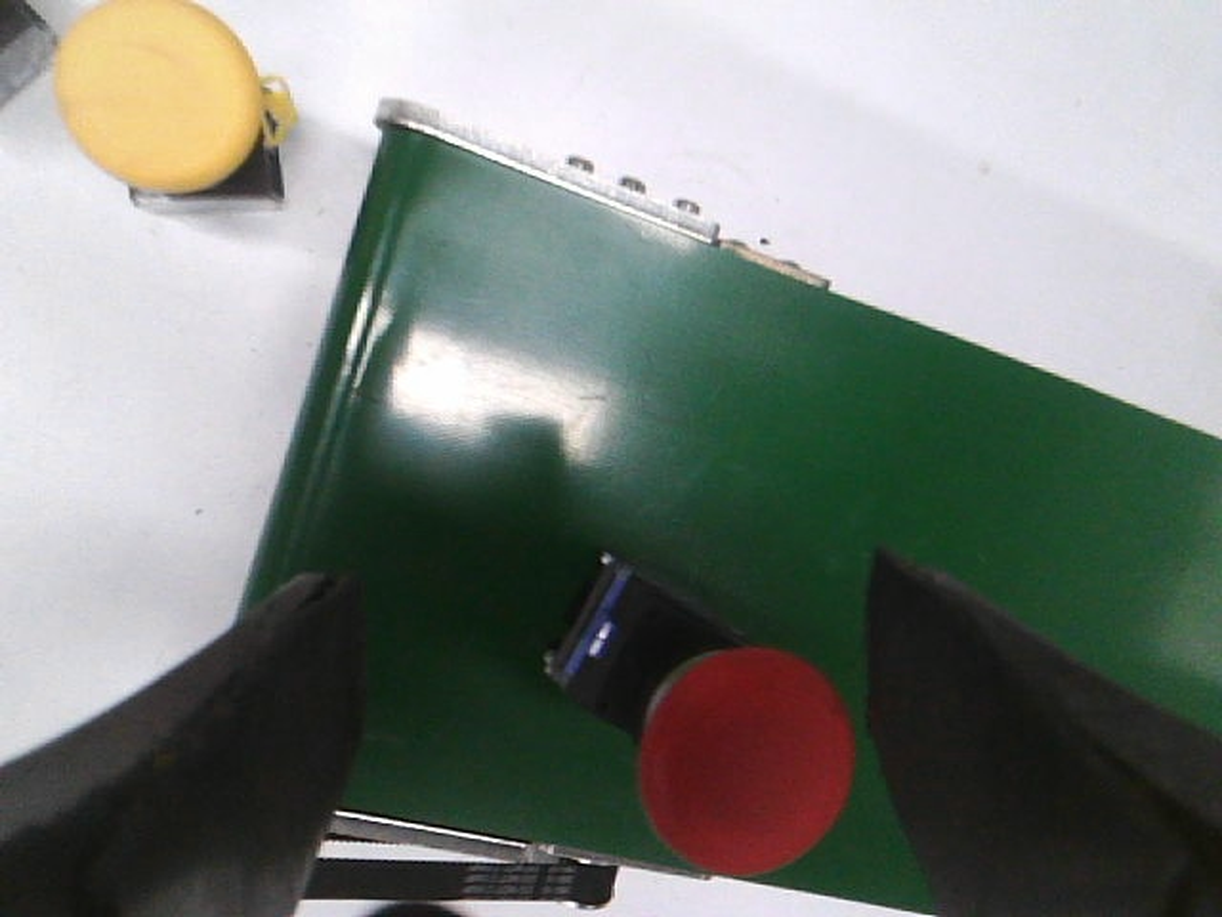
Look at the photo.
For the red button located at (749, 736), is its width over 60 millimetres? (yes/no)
No.

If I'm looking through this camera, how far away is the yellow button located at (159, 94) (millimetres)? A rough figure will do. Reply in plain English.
The range from the camera to the yellow button located at (159, 94) is 189 millimetres.

